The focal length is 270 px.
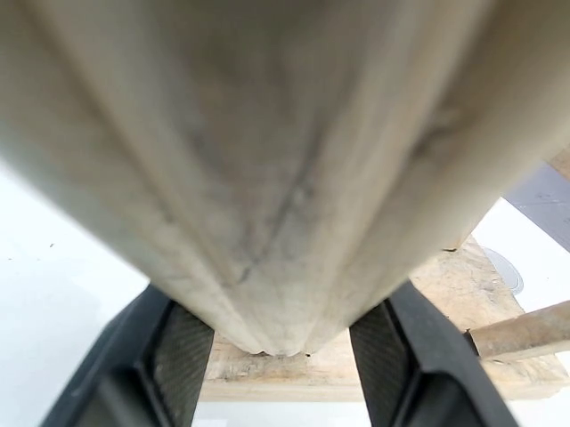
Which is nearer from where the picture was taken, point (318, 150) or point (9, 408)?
point (318, 150)

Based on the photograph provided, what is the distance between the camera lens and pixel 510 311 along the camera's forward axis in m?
0.15

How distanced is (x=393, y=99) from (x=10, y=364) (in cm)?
19.2

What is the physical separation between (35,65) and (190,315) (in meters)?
0.06

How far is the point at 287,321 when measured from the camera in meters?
0.07

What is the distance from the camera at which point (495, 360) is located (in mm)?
126

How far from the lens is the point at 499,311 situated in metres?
0.15

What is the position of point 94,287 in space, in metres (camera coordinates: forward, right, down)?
(0.162, -0.113, 0.035)

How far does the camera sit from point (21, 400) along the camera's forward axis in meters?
0.12

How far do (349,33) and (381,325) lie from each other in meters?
0.06

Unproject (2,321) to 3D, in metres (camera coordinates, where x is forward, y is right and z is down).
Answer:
(0.139, -0.149, 0.049)

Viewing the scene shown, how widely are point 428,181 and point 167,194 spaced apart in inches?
1.53

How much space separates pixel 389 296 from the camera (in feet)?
0.21

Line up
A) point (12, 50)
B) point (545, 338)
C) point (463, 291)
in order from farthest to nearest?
point (463, 291)
point (545, 338)
point (12, 50)

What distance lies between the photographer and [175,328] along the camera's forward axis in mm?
63

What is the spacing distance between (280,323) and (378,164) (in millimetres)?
50

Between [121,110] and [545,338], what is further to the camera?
[545,338]

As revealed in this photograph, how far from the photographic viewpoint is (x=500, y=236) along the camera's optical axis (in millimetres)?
269

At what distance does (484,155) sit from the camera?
38 millimetres

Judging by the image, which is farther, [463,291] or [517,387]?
[463,291]

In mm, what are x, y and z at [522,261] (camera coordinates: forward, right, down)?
(248, 219, 30)

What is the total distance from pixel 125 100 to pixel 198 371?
0.231ft

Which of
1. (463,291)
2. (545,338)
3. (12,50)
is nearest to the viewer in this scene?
(12,50)
